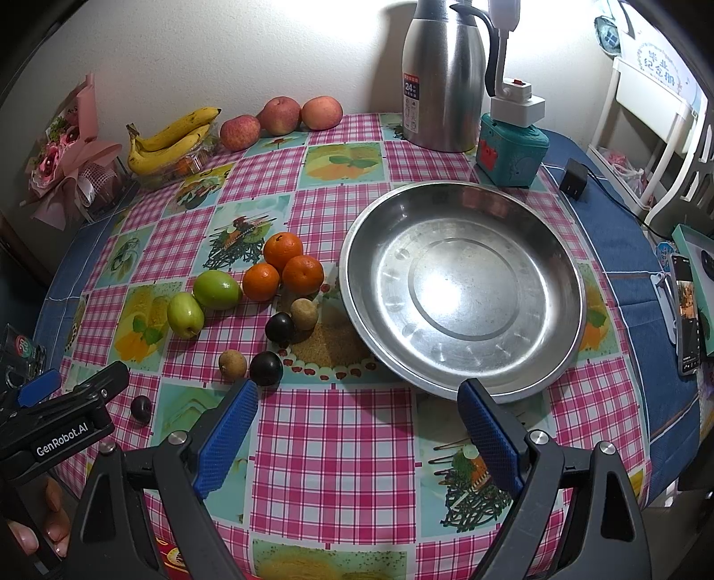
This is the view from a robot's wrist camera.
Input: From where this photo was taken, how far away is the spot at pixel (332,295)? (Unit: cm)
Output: 25.6 centimetres
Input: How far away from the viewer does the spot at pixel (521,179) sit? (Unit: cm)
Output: 29.6 centimetres
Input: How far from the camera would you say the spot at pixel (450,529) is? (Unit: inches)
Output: 5.5 inches
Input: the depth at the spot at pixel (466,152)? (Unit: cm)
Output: 35.9 centimetres
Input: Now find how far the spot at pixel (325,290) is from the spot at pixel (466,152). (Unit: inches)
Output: 12.7 inches
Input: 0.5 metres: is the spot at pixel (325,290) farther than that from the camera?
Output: no
